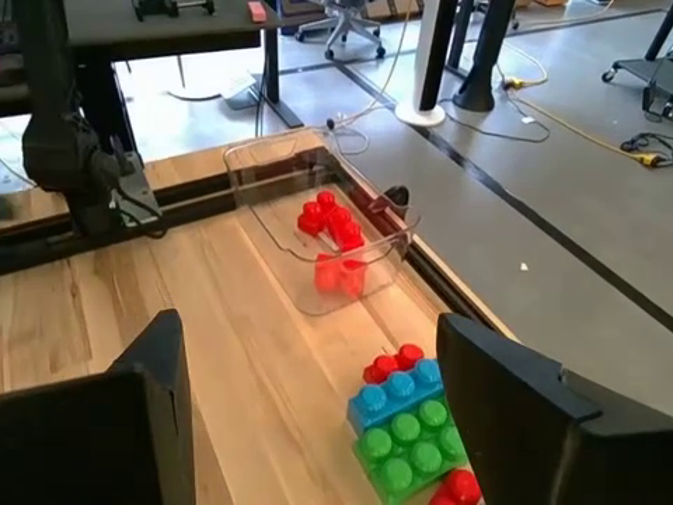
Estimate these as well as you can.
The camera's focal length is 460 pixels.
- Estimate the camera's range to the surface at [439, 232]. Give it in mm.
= 2021
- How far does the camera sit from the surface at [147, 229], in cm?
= 64.3
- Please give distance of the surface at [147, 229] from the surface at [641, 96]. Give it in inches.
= 142.0
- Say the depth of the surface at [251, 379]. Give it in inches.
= 19.3
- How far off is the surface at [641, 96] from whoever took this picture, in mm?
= 3160
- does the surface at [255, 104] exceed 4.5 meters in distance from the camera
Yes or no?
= no
